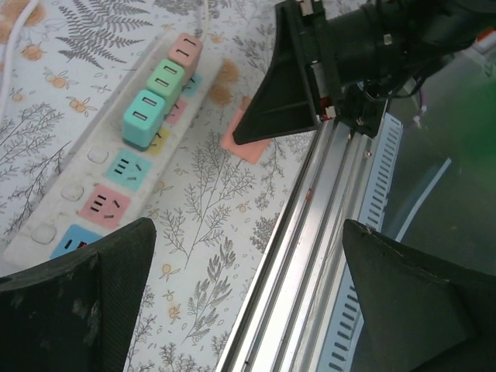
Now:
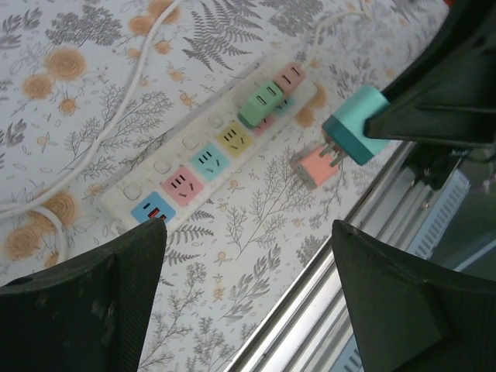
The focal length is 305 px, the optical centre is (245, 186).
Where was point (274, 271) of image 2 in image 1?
[232, 267]
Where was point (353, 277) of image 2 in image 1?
on the gripper
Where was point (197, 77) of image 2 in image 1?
[85, 78]
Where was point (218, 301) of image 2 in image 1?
[177, 321]
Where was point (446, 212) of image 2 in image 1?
[389, 156]
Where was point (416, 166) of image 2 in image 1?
[348, 118]
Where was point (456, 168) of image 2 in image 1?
[385, 111]
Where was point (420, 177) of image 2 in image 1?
[355, 129]
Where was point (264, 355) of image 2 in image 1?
[246, 363]
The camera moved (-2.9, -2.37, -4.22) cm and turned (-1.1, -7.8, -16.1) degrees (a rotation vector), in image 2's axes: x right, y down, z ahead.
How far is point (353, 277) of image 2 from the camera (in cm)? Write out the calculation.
Match in image 1: it moves with the camera, so can't triangulate
Depth ≈ 11.8 cm
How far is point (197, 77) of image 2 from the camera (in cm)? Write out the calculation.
Match in image 1: (85, 78)
Lens distortion: small
With the camera's turn undone = (85, 78) rotated by (1.1, 7.8, 16.1) degrees = (168, 44)
Disparity in y = 44 - 77 = -33 px
Pixels from centre = 44 - 186 = -142 px
Depth = (focal length * move down - pixels from centre * move ahead) / disparity = (305 * (-2.37) - (-142) * (-4.22)) / (-33) = (-722.85 - 599.24) / (-33) = -1322.09 / (-33) = 40.1 cm
